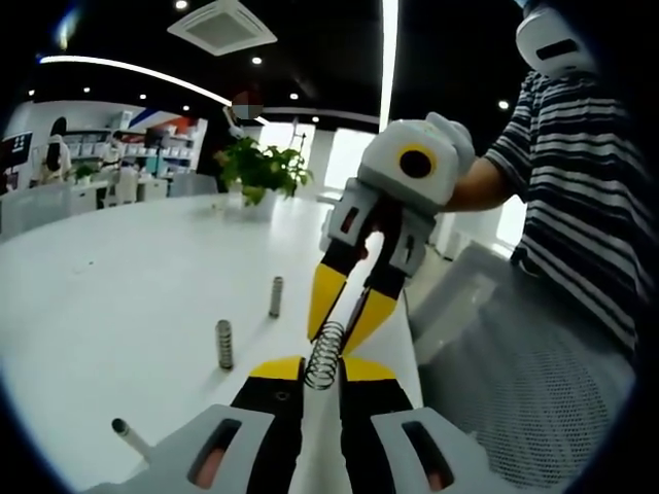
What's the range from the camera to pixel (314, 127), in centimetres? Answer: 465.5
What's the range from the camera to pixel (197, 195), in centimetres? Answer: 122.8
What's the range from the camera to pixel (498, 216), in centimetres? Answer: 297.0
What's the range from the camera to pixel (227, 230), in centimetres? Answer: 62.7
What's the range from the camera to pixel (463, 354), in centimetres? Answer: 23.3
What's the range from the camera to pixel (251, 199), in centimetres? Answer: 75.5
